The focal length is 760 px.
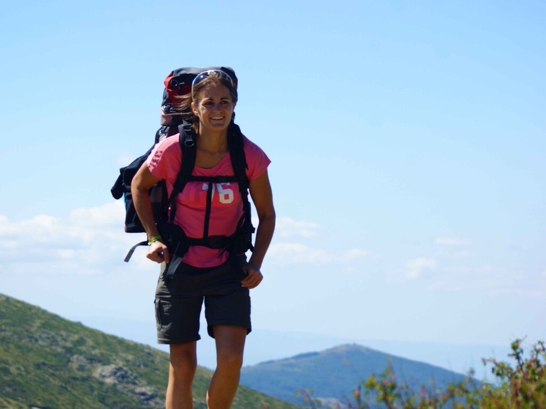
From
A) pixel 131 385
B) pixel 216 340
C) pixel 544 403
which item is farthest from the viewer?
pixel 131 385

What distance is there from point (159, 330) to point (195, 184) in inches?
48.1

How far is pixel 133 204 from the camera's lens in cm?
618

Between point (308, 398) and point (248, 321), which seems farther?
point (248, 321)

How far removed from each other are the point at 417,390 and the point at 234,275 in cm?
165

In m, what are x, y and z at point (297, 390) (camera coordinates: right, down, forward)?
(0.15, 1.10, 4.52)

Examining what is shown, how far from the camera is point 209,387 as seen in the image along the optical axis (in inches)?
228

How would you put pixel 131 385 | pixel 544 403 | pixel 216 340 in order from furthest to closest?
pixel 131 385 → pixel 216 340 → pixel 544 403

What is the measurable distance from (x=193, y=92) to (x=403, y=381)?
2704 millimetres

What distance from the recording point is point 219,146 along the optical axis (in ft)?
19.1

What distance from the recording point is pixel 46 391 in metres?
35.2

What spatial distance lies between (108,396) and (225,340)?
123 ft

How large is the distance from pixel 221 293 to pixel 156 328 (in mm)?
579

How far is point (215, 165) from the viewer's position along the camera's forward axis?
5.75m

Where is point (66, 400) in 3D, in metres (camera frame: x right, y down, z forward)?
(-9.40, 8.96, 34.88)

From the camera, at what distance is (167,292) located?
5.89 m

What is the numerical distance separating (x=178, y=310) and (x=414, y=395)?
2.12 metres

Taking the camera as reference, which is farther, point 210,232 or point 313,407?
point 210,232

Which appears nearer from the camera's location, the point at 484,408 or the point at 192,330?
the point at 484,408

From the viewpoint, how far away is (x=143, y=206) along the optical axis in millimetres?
5871

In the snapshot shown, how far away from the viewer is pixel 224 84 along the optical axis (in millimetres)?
5789

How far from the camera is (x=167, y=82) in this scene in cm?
628

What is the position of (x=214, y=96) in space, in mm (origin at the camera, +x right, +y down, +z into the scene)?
(-442, -814, 5734)
